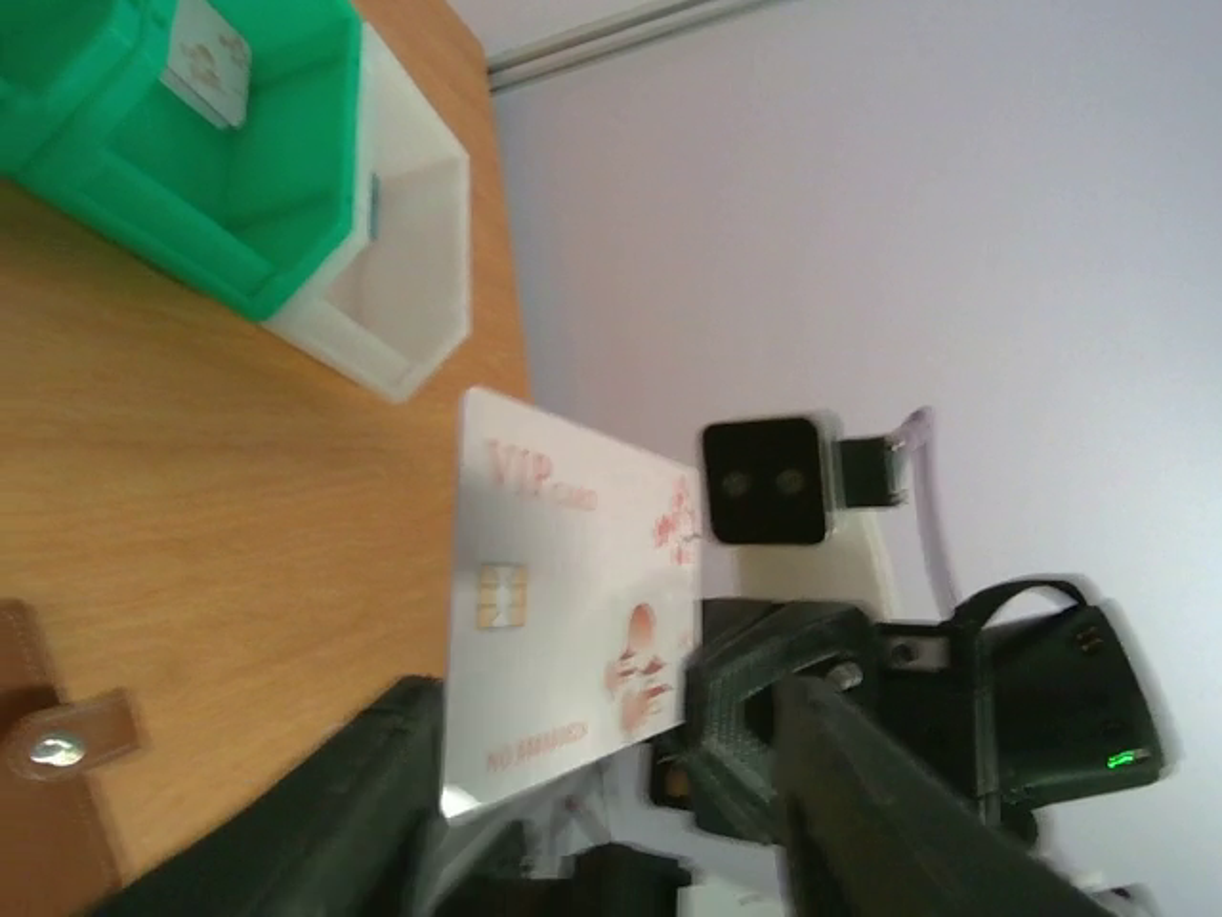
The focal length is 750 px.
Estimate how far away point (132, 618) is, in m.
0.310
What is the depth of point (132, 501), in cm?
31.9
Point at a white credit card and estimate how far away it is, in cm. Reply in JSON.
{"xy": [575, 616], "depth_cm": 11.8}
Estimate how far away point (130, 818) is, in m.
0.296
